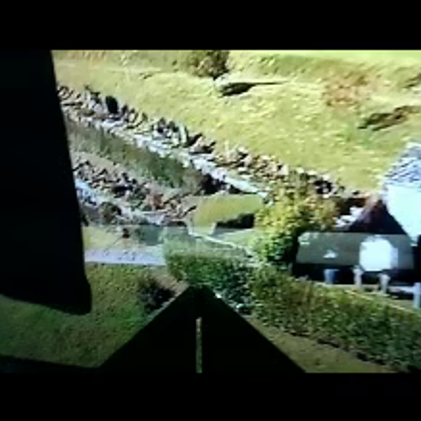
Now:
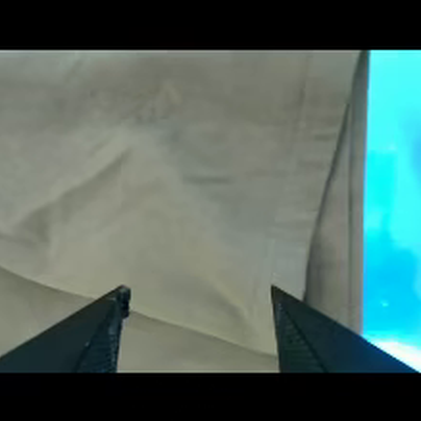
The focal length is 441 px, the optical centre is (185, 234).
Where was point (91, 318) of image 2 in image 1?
on the gripper
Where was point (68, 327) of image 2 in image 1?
on the gripper
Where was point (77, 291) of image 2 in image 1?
out of view
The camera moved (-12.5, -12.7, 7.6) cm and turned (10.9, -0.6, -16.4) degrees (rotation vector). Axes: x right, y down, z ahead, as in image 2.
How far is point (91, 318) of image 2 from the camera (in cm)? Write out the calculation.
Match in image 1: it moves with the camera, so can't triangulate
Depth ~ 13.0 cm
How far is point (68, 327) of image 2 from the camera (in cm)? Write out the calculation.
Match in image 1: it moves with the camera, so can't triangulate
Depth ~ 12.2 cm
